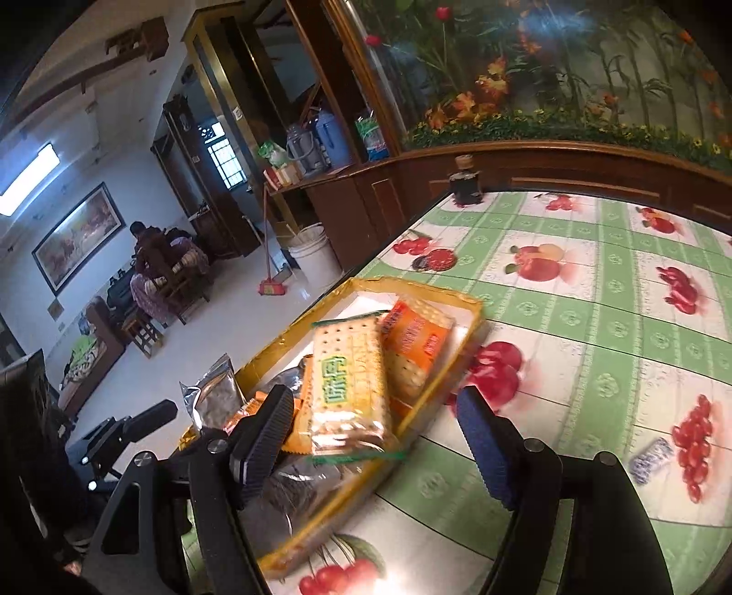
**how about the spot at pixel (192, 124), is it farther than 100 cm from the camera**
Yes.

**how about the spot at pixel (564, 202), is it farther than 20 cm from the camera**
Yes.

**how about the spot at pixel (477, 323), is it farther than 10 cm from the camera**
Yes.

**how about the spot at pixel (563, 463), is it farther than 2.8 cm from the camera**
Yes.

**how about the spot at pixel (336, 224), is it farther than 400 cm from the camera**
No.

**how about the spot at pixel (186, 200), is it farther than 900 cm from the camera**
No.

